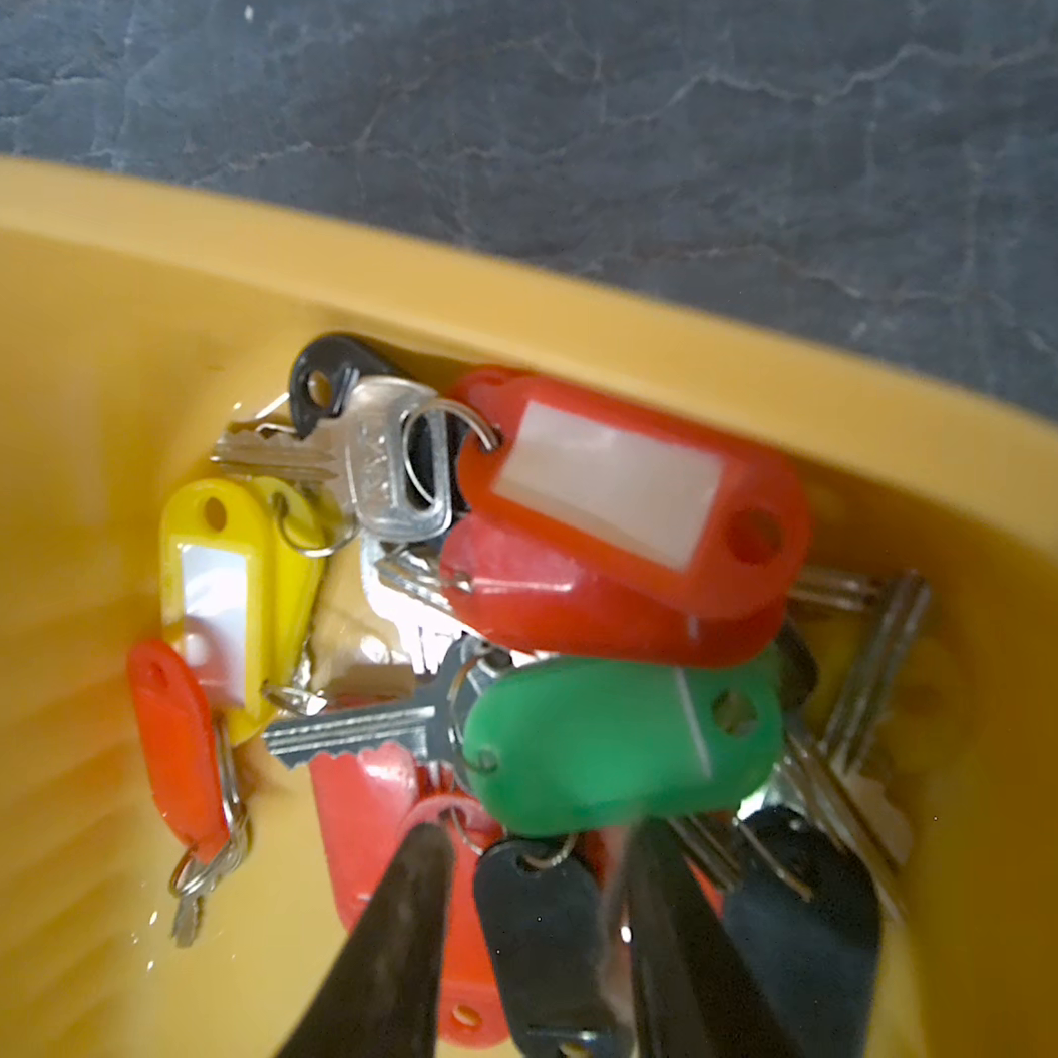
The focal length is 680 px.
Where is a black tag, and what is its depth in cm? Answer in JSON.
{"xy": [539, 940], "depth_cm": 10.8}
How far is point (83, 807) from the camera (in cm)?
13.4
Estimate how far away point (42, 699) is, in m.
0.12
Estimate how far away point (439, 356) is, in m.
0.10
